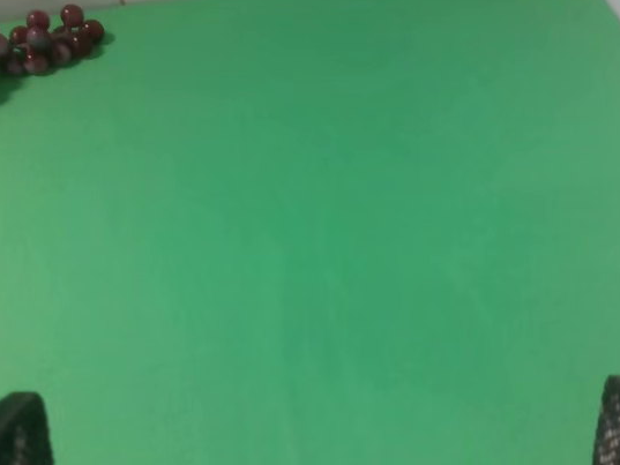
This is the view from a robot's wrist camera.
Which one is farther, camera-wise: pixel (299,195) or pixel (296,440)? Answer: pixel (299,195)
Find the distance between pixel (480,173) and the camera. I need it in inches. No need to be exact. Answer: 18 inches
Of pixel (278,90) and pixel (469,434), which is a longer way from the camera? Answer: pixel (278,90)
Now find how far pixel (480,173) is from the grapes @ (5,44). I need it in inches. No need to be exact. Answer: 14 inches
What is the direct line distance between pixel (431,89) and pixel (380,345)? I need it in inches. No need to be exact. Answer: 9 inches
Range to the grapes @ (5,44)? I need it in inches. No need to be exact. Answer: 20 inches
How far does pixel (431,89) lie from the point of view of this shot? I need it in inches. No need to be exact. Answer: 21 inches
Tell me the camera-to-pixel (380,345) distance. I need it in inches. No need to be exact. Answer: 15 inches
